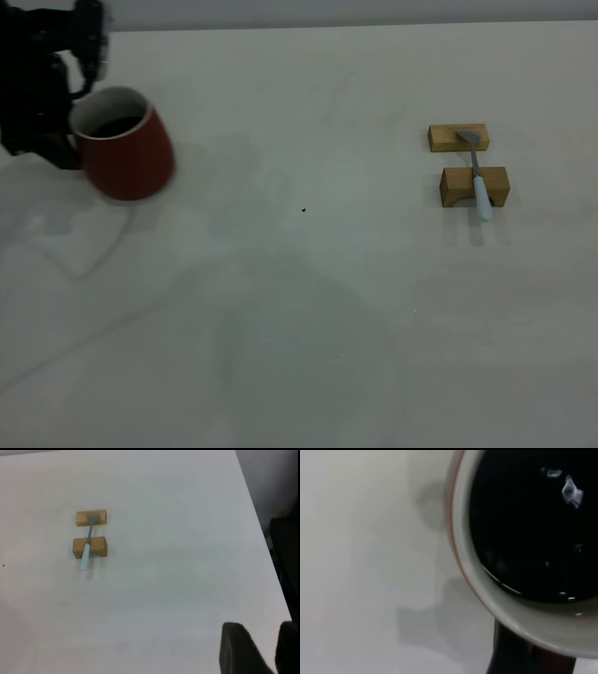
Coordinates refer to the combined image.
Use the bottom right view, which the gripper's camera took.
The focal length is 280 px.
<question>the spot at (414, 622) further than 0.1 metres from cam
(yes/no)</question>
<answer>yes</answer>
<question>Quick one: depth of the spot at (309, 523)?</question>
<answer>Its depth is about 0.184 metres.</answer>
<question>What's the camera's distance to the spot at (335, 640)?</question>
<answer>0.204 metres, roughly.</answer>
